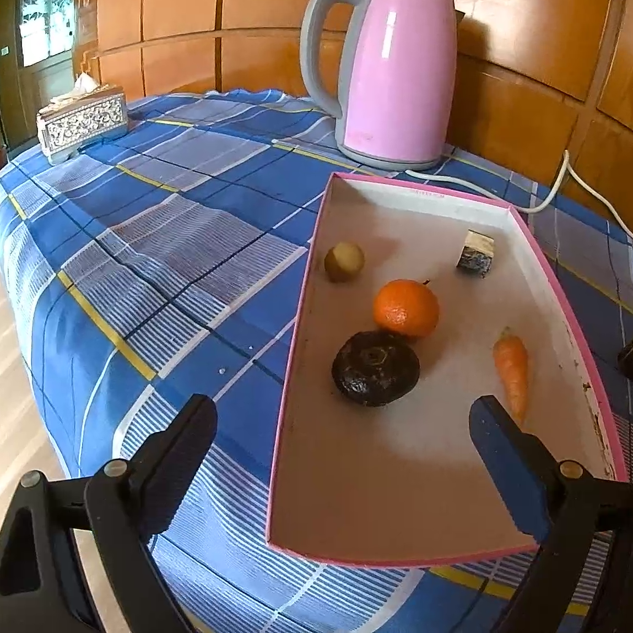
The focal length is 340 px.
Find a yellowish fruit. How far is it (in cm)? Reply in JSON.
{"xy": [344, 261], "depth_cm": 22.5}
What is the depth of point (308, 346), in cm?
19.6
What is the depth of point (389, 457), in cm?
15.5
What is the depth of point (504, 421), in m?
0.090
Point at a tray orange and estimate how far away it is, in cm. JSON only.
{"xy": [406, 307], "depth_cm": 18.3}
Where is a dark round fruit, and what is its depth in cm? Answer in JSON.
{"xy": [375, 368], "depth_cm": 16.4}
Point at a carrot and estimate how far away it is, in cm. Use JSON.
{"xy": [512, 372], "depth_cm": 18.1}
